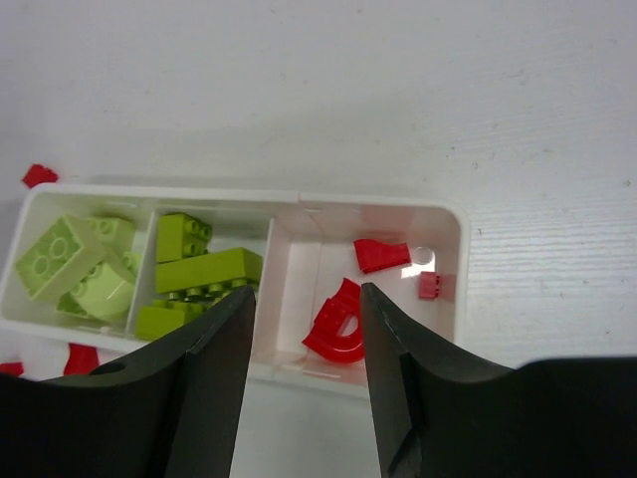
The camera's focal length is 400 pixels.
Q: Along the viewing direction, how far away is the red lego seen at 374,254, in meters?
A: ~0.243 meters
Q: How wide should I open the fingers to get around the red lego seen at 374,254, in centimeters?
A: ~1.7 centimeters
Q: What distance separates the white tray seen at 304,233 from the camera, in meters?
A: ~0.263 meters
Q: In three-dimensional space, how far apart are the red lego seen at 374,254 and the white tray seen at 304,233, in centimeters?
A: ~5.1 centimeters
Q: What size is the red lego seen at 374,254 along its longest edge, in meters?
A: ~0.030 meters
